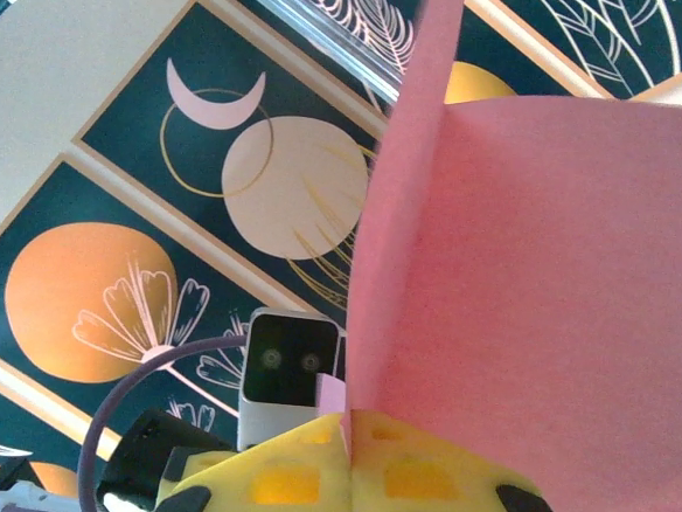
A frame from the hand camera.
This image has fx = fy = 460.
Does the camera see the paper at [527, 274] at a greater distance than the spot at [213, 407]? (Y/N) N
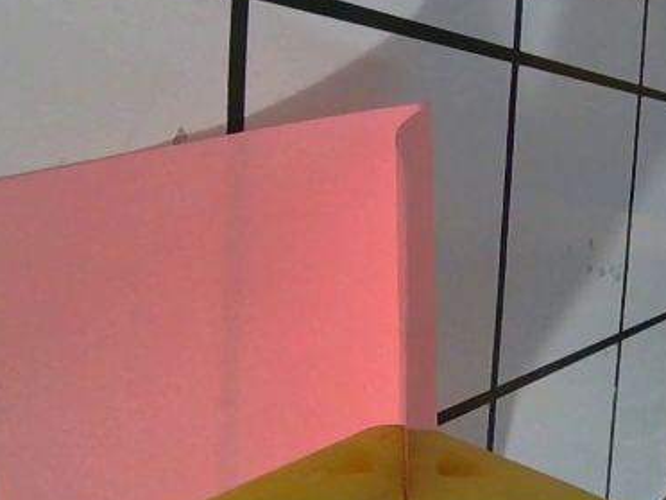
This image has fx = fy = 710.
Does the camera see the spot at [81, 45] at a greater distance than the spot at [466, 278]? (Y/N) N
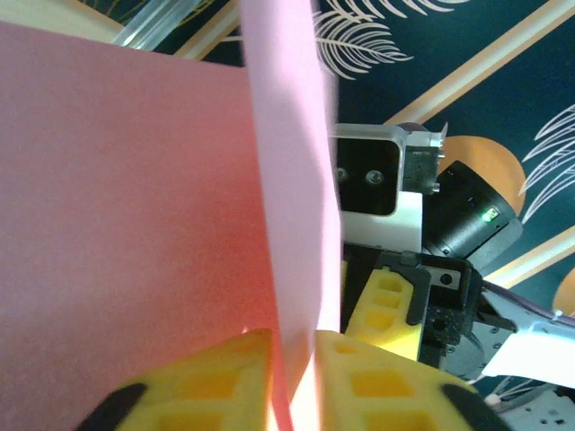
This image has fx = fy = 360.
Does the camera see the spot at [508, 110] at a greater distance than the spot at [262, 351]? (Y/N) Y
